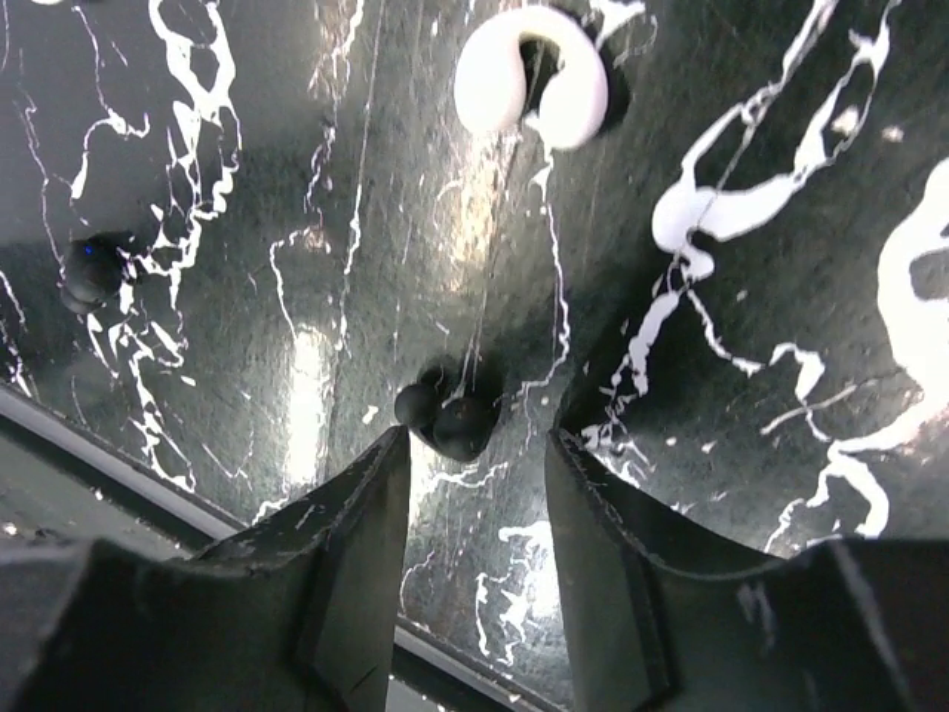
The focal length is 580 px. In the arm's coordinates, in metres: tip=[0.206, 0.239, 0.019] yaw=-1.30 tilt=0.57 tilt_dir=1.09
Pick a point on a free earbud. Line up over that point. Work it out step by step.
Free earbud: at (490, 77)
Going straight down, the gripper lands at: (473, 437)
Offset right in the image ~ 0.007 m
Offset up in the image ~ 0.083 m
Image right, in the arm's axes = (cos(yaw), sin(yaw)) = (cos(-1.30), sin(-1.30)) = (0.267, -0.964)
Image up, in the arm's axes = (-sin(yaw), cos(yaw)) = (0.964, 0.267)
Move = offset right * image right + offset up * image up = 0.007 * (0.267, -0.964) + 0.083 * (0.964, 0.267) = (0.082, 0.015) m
Goal = tip + move = (0.206, 0.239) + (0.082, 0.015) = (0.288, 0.254) m
Distance to move = sqrt(0.082**2 + 0.015**2) = 0.083 m
Lined up before moving (within 0.02 m)? 0.083 >= 0.02, so no
